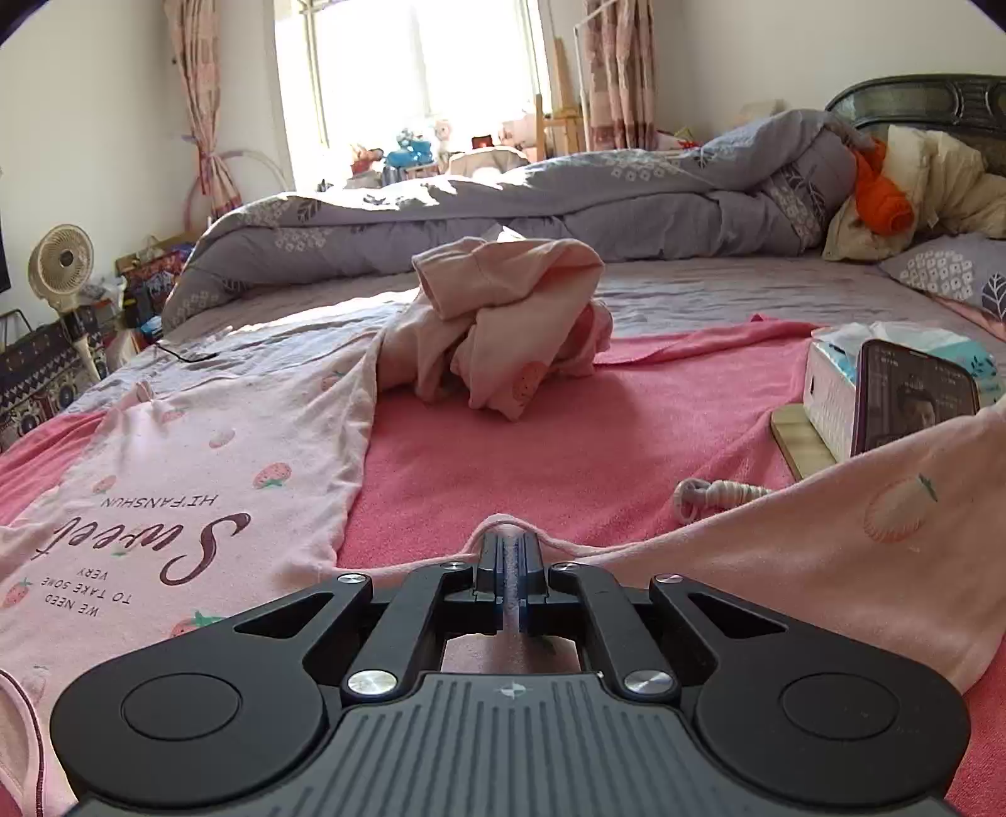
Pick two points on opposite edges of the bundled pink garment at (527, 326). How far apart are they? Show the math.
Real size: about 17.1 cm
Edge pixels: (413, 301), (608, 344)
Size in the image = sqrt((608 - 413)^2 + (344 - 301)^2) = 200 px
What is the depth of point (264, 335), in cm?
66.6
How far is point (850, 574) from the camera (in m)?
0.116
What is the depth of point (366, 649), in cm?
6.2
